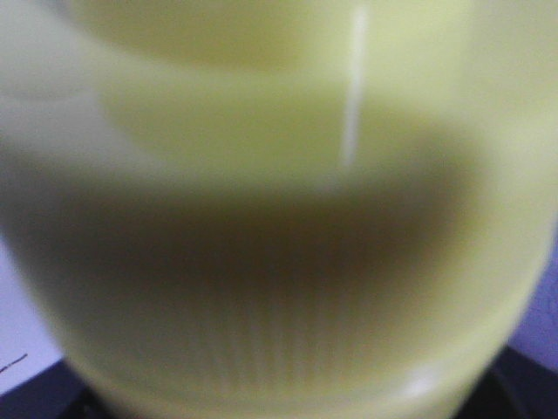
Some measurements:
The z-distance from the camera to the spot at pixel 276,383 is 6.7 cm.
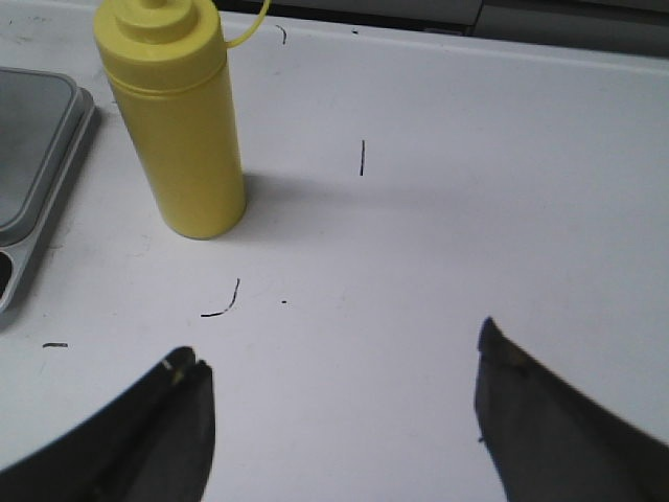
The z-distance from the camera to the spot at pixel 467,183 is 42.3 cm.
